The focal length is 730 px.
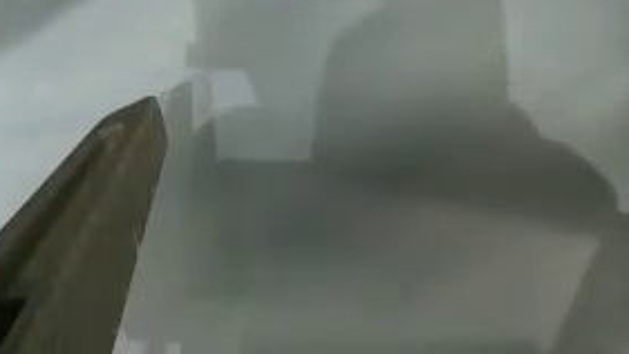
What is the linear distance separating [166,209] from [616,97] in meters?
0.09

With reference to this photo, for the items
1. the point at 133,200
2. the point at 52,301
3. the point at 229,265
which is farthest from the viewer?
the point at 229,265

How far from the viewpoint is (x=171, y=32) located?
15.6 cm

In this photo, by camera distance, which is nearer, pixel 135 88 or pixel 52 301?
pixel 52 301

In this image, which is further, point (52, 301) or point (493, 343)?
point (493, 343)

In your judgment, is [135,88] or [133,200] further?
[135,88]

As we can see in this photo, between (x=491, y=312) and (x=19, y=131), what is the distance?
0.338 ft

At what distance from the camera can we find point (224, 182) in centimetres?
14.8

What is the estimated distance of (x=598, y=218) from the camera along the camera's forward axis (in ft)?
0.44

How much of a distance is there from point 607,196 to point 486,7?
0.146ft

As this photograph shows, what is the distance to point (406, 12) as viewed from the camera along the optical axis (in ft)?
0.48

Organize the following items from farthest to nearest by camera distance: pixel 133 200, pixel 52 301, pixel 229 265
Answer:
1. pixel 229 265
2. pixel 133 200
3. pixel 52 301

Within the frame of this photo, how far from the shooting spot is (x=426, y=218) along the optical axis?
0.459 ft

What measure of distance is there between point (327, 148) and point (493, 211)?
0.04 m

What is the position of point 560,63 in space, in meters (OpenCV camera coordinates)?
(0.049, -0.022, 0.139)

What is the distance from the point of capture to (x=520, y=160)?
13.8 cm

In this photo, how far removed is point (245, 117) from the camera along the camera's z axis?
15.0 centimetres

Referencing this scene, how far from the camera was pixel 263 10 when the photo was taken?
6.01 inches

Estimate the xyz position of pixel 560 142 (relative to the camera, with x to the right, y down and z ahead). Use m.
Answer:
(0.048, -0.006, 0.137)

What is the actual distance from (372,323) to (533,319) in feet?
0.10

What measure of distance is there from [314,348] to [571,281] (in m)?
0.05

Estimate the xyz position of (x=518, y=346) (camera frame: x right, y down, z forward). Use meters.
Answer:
(0.038, 0.032, 0.133)

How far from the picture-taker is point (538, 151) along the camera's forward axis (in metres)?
0.14
